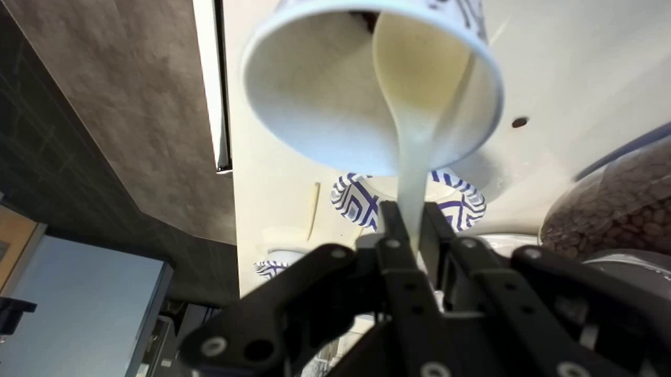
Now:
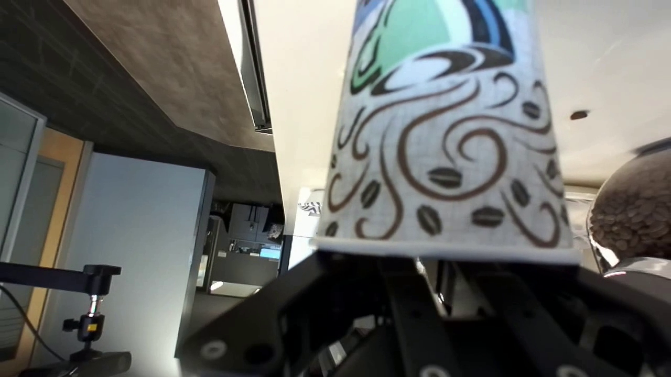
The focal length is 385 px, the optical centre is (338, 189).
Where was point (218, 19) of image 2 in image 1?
[201, 108]
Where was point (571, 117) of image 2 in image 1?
[513, 125]
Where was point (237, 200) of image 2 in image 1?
[193, 300]
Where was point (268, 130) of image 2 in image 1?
[229, 172]
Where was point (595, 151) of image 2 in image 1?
[540, 179]
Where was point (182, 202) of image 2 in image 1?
[131, 295]
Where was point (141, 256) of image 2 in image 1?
[70, 356]
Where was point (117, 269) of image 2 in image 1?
[32, 306]
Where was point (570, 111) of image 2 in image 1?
[512, 118]
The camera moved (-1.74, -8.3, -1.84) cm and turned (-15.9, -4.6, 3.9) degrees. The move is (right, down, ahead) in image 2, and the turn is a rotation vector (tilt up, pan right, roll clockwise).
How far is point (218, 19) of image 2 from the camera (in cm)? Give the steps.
Match in image 1: (201, 108)
Lens distortion: small
Without the rotation = (201, 108) rotated by (15.9, 4.6, -3.9) degrees = (214, 0)
Disparity in y = 0 - 19 = -19 px
Pixels from centre = 0 - 189 = -189 px
Depth = (focal length · move down - pixels from centre · move ahead) / disparity = (385 · (-8.3) - (-189) · (-1.84)) / (-19) = (-3195.5 - 347.76) / (-19) = -3543.26 / (-19) = 186.5 cm
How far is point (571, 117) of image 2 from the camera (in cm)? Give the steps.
Match in image 1: (513, 125)
Lens distortion: small
Without the rotation = (513, 125) rotated by (15.9, 4.6, -3.9) degrees = (562, -14)
Disparity in y = -14 - 117 = -131 px
Pixels from centre = -14 - 189 = -203 px
Depth = (focal length · move down - pixels from centre · move ahead) / disparity = (385 · (-8.3) - (-203) · (-1.84)) / (-131) = (-3195.5 - 373.52) / (-131) = -3569.02 / (-131) = 27.2 cm
